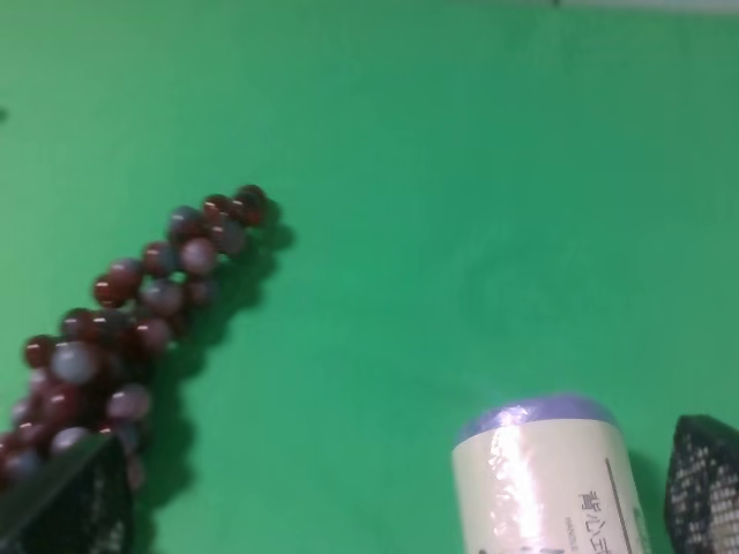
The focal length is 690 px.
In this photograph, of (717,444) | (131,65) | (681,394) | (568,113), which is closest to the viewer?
(717,444)

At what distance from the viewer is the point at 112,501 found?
0.369ft

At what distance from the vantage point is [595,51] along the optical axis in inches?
16.12

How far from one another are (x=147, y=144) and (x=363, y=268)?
0.546ft

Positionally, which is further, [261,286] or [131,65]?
[131,65]

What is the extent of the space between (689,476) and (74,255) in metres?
0.35

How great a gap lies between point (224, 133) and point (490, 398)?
22.8cm

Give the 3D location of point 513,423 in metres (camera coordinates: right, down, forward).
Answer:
(0.051, 0.049, 0.245)

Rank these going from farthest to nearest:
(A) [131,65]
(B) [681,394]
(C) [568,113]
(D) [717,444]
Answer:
1. (A) [131,65]
2. (C) [568,113]
3. (B) [681,394]
4. (D) [717,444]

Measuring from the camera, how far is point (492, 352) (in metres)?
0.32

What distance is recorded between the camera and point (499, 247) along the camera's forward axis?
13.85 inches

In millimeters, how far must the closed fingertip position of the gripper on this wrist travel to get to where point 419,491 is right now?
187

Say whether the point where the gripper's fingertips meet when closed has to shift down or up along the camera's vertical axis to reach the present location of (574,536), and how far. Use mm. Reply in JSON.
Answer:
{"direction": "down", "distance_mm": 50}

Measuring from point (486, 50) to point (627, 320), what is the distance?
0.634ft

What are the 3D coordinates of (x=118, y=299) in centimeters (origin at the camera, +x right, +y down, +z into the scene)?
(-12.0, 0.8, 33.9)

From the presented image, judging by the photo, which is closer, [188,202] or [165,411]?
[165,411]

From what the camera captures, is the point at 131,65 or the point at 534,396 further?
the point at 131,65

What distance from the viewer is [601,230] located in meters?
0.35

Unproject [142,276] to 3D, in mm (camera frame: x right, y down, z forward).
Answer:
(-110, -3, 342)

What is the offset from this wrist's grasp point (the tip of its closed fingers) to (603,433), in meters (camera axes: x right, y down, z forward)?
(0.077, 0.021, 0.122)

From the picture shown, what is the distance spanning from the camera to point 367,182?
15.19 inches

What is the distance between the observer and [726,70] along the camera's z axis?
387 millimetres

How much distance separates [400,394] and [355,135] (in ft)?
0.53

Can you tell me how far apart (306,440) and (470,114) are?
0.677 feet

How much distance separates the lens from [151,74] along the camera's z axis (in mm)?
457

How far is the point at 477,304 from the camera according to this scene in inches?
13.29

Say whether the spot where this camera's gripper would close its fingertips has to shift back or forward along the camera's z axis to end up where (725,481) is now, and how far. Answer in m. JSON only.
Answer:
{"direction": "back", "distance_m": 0.020}
